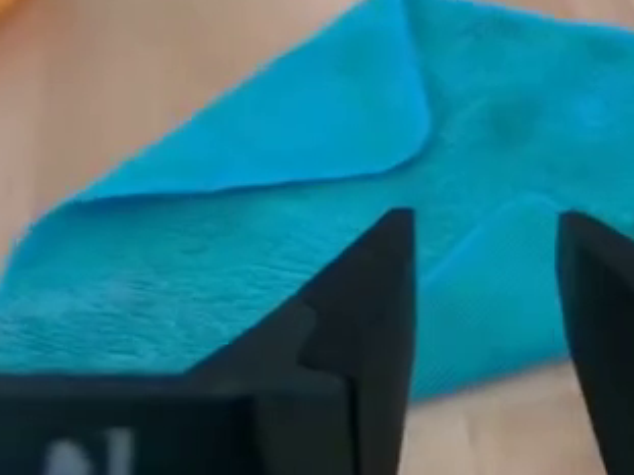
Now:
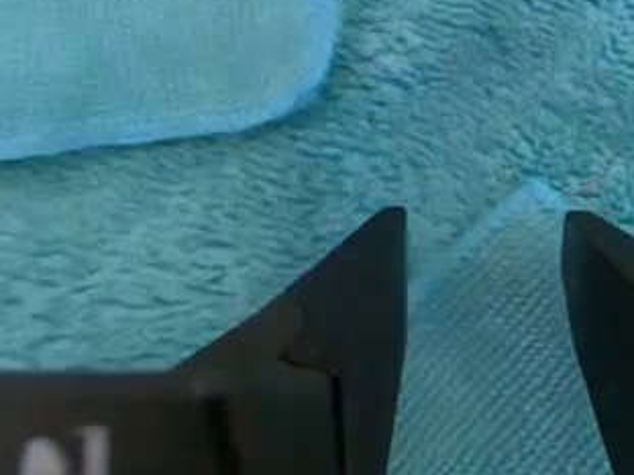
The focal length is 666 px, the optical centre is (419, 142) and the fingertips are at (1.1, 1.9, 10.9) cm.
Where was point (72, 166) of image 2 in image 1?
[309, 186]
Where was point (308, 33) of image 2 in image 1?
[415, 130]
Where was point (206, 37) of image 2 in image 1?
[367, 133]
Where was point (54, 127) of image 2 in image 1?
[298, 170]
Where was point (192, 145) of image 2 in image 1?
[361, 177]
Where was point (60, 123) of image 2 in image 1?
[302, 168]
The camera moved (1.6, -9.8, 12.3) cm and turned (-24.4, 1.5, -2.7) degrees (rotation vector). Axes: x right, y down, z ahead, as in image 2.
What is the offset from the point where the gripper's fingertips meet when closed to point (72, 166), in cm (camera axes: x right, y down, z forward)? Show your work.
Same point in image 1: (309, 186)
Lens distortion: small
Corrected for the turn = (309, 186) rotated by (24.4, -1.5, 2.7) degrees = (288, -115)
Parallax in y = -115 − 166 = -281 px
Pixels from centre = -115 − 142 = -257 px
Depth = (focal length × move down − pixels from centre × move ahead) ÷ parallax = (666 × (-9.8) − (-257) × 12.3) ÷ (-281) = (-6526.8 − (-3161.1)) ÷ (-281) = -3365.7 ÷ (-281) = 12.0 cm
Right of the camera = (x − centre x) × depth ÷ focal length = (72 − 419) × 12.0 ÷ 666 = -6.3 cm
Down from the camera = (y − centre y) × depth ÷ focal length = (166 − 142) × 12.0 ÷ 666 = 0.4 cm
Offset = (right, down, depth) − fingertips = (-6.3, 0.4, 12.0) − (1.1, 1.9, 10.9) = (-7.4, -1.5, 1.1) cm
Between the fingers? no
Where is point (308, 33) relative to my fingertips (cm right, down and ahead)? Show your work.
Same point in image 1: (415, 130)
Lens distortion: small
Corrected for the turn = (415, 130) rotated by (24.4, -1.5, 2.7) degrees = (404, -175)
Parallax in y = -175 − 33 = -208 px
Pixels from centre = -175 − 142 = -317 px
Depth = (focal length × move down − pixels from centre × move ahead) ÷ parallax = (666 × (-9.8) − (-317) × 12.3) ÷ (-208) = (-6526.8 − (-3899.1)) ÷ (-208) = -2627.7 ÷ (-208) = 12.6 cm
Right of the camera = (x − centre x) × depth ÷ focal length = (308 − 419) × 12.6 ÷ 666 = -2.1 cm
Down from the camera = (y − centre y) × depth ÷ focal length = (33 − 142) × 12.6 ÷ 666 = -2.1 cm
Offset = (right, down, depth) − fingertips = (-2.1, -2.1, 12.6) − (1.1, 1.9, 10.9) = (-3.2, -4.0, 1.7) cm
Between the fingers? no
